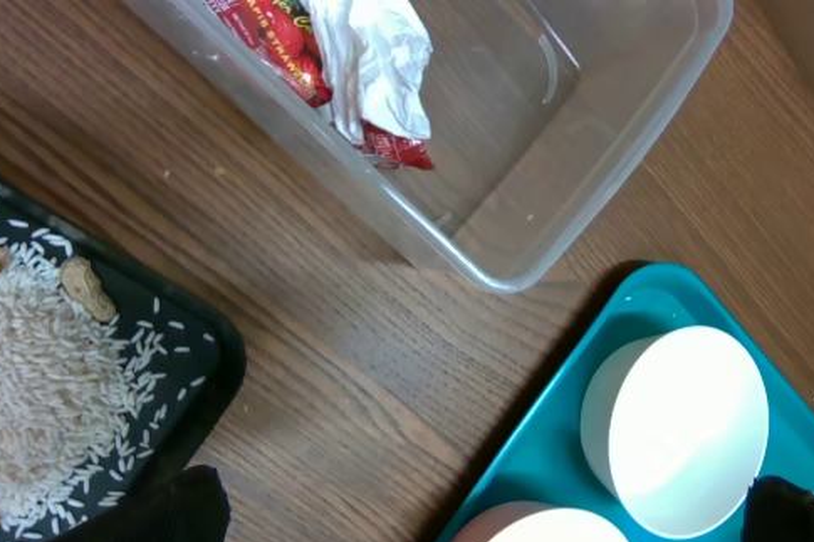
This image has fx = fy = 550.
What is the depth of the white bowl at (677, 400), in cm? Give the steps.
True size ≈ 11.8 cm
Edge pixels: (652, 337), (705, 533)
Apparent size = sqrt((705 - 652)^2 + (533 - 337)^2) = 203 px
Depth = focal length * true size / apparent size = 550 * 11.8 / 203 = 32.0 cm
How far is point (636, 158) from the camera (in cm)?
22.6
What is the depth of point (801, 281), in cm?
41.7
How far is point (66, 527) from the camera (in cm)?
21.8
